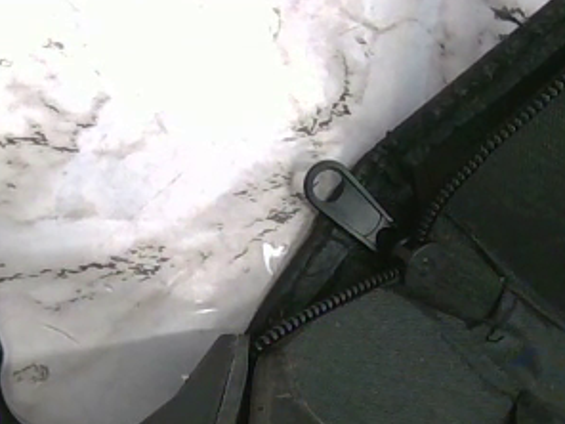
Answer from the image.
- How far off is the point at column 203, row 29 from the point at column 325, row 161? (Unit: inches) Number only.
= 1.4
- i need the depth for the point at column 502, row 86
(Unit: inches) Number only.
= 5.7
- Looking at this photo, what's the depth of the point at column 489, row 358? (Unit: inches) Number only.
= 7.1
